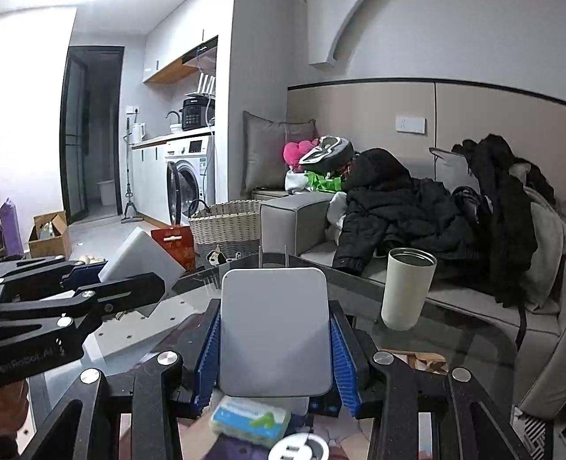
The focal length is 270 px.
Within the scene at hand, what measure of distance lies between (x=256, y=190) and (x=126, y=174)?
202.6 cm

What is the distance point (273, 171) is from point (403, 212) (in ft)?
2.807

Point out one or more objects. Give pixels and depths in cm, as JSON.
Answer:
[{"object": "green-blue pack", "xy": [248, 417], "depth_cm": 23.4}, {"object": "black box", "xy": [318, 404], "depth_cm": 24.7}, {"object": "round USB hub", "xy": [297, 457], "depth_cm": 18.2}, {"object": "cream cup", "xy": [407, 292], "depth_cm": 39.0}]

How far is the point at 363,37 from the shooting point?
1.341m

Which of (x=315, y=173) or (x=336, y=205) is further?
(x=315, y=173)

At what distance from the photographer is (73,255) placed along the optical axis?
1704 millimetres

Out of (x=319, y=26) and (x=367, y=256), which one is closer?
(x=367, y=256)

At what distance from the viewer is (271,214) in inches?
40.05

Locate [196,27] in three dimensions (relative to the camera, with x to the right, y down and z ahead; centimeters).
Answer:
(-72.3, -177.1, 177.3)

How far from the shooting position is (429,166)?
4.109 feet

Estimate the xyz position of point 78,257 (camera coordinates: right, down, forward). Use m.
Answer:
(-1.617, 0.199, 1.687)

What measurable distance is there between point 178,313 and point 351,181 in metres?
0.987

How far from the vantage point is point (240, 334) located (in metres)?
0.100

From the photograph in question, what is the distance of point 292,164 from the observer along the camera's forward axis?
1.462 metres

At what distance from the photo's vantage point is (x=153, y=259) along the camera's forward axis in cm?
14.7

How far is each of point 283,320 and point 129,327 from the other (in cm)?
42.5

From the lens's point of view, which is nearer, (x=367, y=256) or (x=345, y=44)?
(x=367, y=256)

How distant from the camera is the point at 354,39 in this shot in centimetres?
138.7
